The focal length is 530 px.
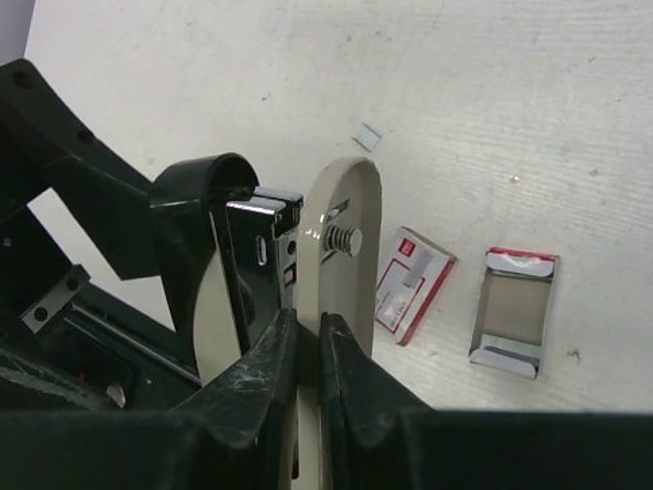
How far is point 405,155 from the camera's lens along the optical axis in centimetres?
35.7

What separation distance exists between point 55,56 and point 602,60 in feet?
1.88

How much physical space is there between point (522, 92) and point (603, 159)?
0.06 meters

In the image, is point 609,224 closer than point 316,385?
No

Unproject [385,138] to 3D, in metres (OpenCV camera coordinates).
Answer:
(0.040, -0.073, 0.367)

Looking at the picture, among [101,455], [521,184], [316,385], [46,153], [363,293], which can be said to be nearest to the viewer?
[101,455]

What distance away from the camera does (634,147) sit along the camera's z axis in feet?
0.93

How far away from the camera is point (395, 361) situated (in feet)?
1.15

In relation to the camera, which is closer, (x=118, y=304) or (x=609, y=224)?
(x=609, y=224)

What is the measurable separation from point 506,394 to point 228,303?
0.725 ft

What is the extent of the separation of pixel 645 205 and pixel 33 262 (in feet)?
0.99

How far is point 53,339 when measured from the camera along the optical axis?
1.707 feet

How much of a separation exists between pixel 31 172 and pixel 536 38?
0.28 metres

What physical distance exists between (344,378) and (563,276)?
0.24 metres

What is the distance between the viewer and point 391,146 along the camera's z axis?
0.36 metres

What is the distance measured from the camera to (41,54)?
62.8 cm

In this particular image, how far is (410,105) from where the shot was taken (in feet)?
1.17

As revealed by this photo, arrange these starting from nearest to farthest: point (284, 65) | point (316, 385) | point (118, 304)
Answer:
point (316, 385) < point (284, 65) < point (118, 304)

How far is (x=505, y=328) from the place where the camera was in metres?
0.31

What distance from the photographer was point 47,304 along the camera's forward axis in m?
0.22

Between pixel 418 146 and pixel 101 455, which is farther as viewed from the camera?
pixel 418 146

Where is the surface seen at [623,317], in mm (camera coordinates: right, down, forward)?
(158, 39, 281)

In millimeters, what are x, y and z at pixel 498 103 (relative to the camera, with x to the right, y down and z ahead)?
(105, -86, 325)
